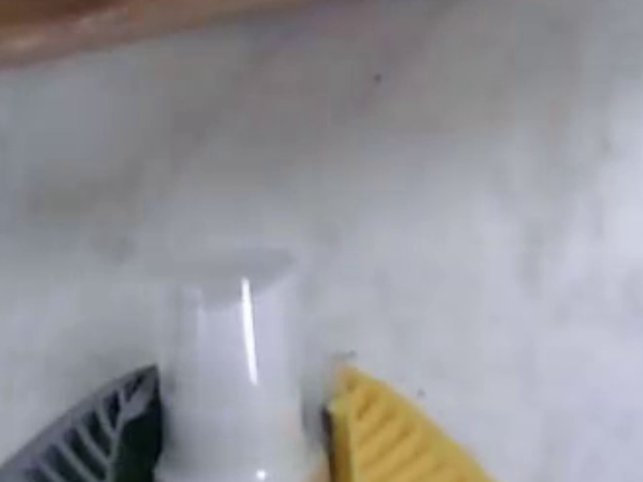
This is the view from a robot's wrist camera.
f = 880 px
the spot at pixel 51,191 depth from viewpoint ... 14.4cm
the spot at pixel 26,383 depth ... 14.6cm
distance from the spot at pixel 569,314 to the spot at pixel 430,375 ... 2.7cm
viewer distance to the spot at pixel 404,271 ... 15.4cm
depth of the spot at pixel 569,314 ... 15.9cm
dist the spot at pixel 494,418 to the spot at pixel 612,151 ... 5.1cm
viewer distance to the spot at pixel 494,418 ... 15.8cm
